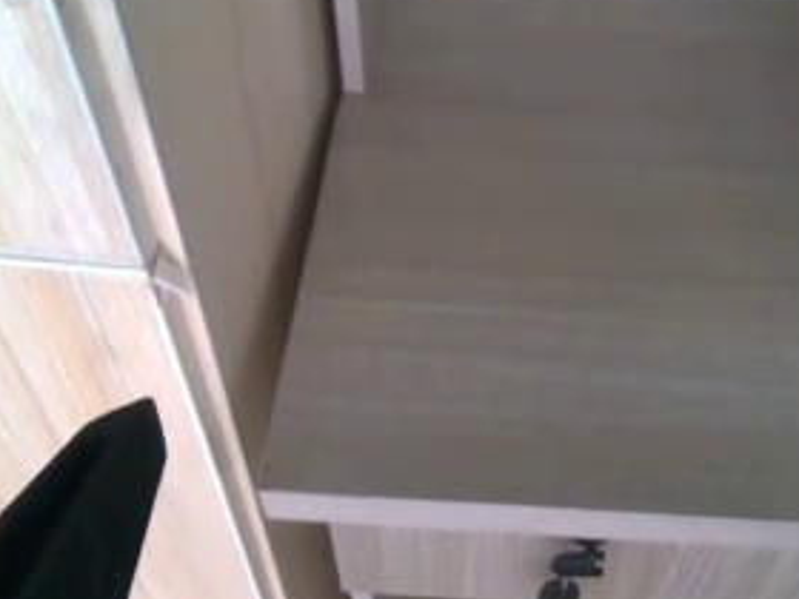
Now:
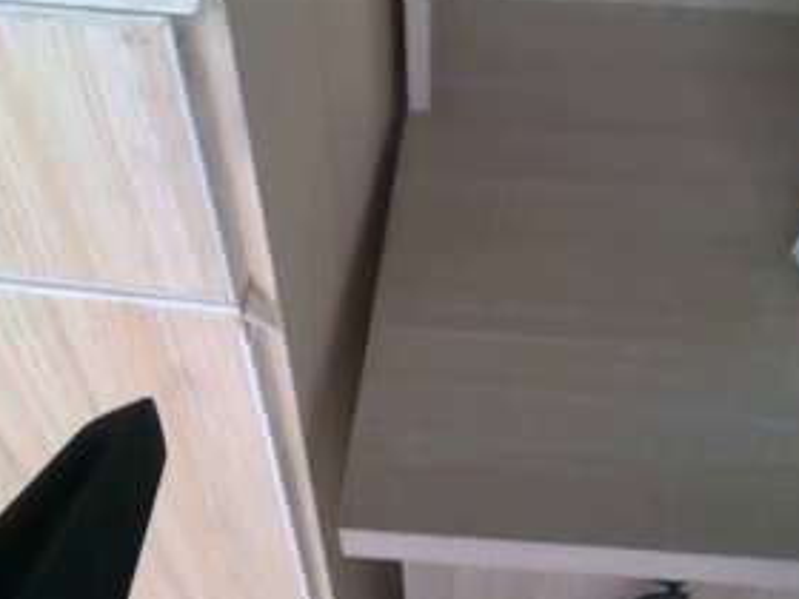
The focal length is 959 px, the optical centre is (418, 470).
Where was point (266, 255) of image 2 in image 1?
[172, 220]
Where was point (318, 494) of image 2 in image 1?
[248, 462]
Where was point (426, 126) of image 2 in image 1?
[362, 107]
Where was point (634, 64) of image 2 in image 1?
[568, 45]
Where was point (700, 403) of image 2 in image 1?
[616, 368]
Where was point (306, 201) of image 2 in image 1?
[221, 171]
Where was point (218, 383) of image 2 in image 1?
[136, 349]
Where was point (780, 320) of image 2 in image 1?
[699, 289]
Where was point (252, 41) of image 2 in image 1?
[141, 7]
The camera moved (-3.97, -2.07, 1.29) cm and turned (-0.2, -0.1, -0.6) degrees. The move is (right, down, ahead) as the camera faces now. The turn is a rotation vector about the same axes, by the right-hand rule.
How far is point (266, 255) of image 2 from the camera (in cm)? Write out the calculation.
Same point in image 1: (172, 220)
Lens distortion: small
Without the rotation = (172, 220) rotated by (0.2, 0.1, 0.6) degrees = (176, 214)
Disparity in x = 176 − 266 = -90 px
Pixels from centre = 176 − 418 = -242 px
Depth = (focal length × move right − pixels from centre × move ahead) ÷ disparity = (959 × (-3.97) − (-242) × 1.29) ÷ (-90) = (-3807.23 − (-312.18)) ÷ (-90) = -3495.05 ÷ (-90) = 38.8 cm
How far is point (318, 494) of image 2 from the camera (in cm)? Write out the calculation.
Same point in image 1: (248, 462)
Lens distortion: small
Without the rotation = (248, 462) rotated by (0.2, 0.1, 0.6) degrees = (250, 457)
Disparity in x = 250 − 318 = -68 px
Pixels from centre = 250 − 418 = -168 px
Depth = (focal length × move right − pixels from centre × move ahead) ÷ disparity = (959 × (-3.97) − (-168) × 1.29) ÷ (-68) = (-3807.23 − (-216.72)) ÷ (-68) = -3590.51 ÷ (-68) = 52.8 cm
